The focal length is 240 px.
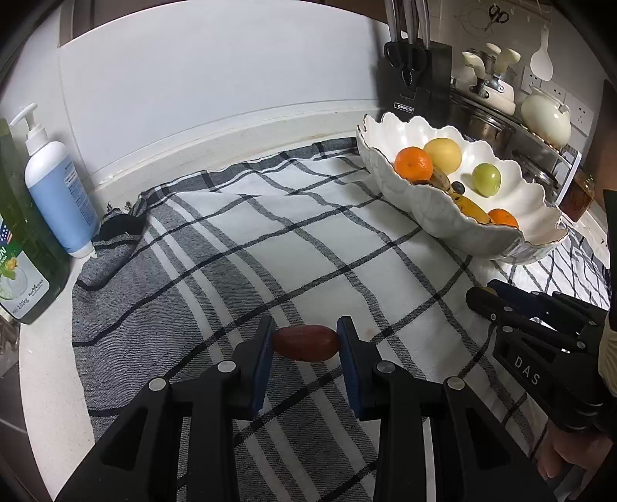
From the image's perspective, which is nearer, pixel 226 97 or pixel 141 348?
pixel 141 348

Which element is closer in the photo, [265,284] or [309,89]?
[265,284]

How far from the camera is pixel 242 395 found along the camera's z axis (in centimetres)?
6.6

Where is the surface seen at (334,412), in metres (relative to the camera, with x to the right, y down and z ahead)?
(0.016, 0.086, 0.115)

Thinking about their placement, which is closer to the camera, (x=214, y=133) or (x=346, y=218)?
(x=346, y=218)

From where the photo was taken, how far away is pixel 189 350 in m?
0.135

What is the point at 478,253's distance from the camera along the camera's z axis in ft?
0.538

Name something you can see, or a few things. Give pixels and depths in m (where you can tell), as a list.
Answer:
- checked cloth (270, 239): 0.202 m
- blue soap pump bottle (58, 189)
- small dark red oval fruit (307, 343): 0.107 m
- green detergent bottle (23, 255)

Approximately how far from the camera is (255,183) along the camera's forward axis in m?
0.255

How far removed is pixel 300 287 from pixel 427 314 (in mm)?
98

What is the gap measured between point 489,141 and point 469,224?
485 mm

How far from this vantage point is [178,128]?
9.37 inches

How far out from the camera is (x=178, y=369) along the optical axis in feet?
0.412

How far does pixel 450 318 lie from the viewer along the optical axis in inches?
6.08

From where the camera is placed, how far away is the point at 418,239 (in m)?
0.208

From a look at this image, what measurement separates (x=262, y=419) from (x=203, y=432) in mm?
80

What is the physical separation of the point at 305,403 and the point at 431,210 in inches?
6.20

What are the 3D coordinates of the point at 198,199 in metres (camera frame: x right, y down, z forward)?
(-0.118, -0.069, 0.235)
